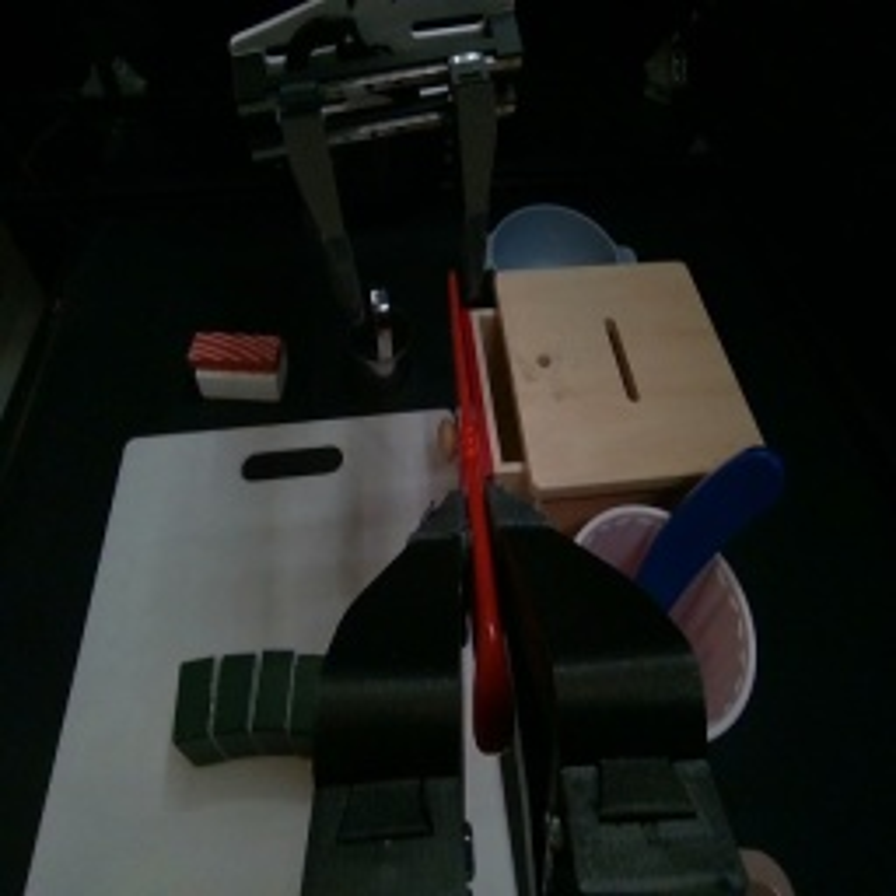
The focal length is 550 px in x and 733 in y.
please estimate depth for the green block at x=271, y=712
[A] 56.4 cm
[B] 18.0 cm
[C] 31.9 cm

C

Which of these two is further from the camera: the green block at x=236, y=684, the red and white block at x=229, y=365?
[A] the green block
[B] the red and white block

B

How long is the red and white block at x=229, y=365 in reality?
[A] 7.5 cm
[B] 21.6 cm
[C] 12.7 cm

A

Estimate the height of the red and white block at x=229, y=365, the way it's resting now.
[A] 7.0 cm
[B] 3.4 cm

B

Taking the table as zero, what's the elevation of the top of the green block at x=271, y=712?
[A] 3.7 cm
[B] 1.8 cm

A

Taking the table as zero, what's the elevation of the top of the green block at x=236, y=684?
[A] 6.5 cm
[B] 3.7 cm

B

